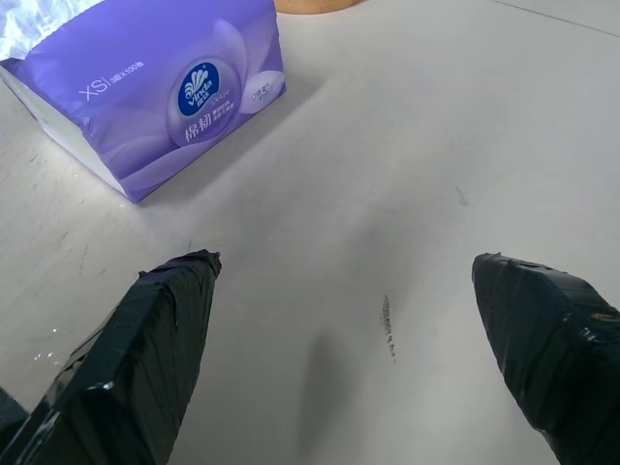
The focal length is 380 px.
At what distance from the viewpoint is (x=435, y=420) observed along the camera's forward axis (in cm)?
13.5

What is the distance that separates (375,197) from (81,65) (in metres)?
0.142

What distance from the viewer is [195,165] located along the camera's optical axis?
207 millimetres

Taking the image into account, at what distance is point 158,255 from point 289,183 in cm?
7.4

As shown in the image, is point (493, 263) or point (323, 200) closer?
point (493, 263)

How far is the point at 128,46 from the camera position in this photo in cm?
16.1

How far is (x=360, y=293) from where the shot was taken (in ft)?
0.541

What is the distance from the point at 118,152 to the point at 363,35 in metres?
0.192

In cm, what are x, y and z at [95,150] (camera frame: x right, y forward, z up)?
(-8.8, 16.0, 3.4)

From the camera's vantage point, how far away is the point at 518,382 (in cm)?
7.7

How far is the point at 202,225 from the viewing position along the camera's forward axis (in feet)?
0.614

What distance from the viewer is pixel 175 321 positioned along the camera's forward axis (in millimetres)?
72

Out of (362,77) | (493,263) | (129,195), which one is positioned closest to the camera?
(493,263)

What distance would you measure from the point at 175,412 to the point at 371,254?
0.393ft

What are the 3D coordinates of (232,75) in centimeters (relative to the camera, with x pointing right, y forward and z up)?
(-3.6, 19.4, 8.0)

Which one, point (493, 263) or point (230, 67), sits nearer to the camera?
point (493, 263)

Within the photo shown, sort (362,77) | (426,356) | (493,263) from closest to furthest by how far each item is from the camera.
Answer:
(493,263) → (426,356) → (362,77)

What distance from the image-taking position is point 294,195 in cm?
19.6

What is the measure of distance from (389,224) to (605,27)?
24.6cm

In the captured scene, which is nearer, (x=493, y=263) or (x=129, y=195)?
(x=493, y=263)

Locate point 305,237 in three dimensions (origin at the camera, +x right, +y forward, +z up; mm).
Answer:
(1, 181, -3)

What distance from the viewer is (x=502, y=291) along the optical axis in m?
0.085
